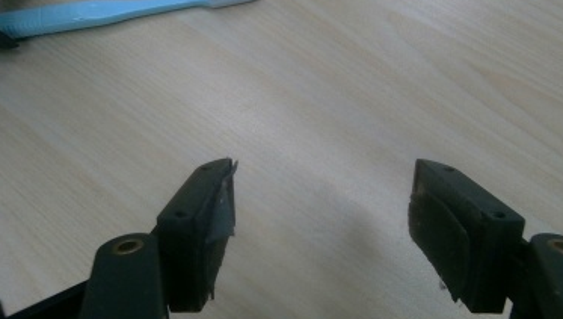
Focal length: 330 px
(1) What is the distance between the camera and point (67, 204) (cm)? Round it.
Solution: about 14 centimeters
(2) dist point (455, 3) to point (35, 17) (cm)? Round it.
Solution: about 21 centimeters
(3) How far does the camera sit from point (420, 23) (cm)? Round it.
Solution: about 17 centimeters
(4) Would point (498, 86) be more than 8.8 centimeters from the camera in this shot?
Solution: yes
(5) Estimate the true distance between point (497, 142) and point (53, 65). I need it in cm. Round it.
Solution: about 21 centimeters
(6) What is the distance between the camera and point (35, 17) (cm)? Round it.
Solution: about 16 centimeters
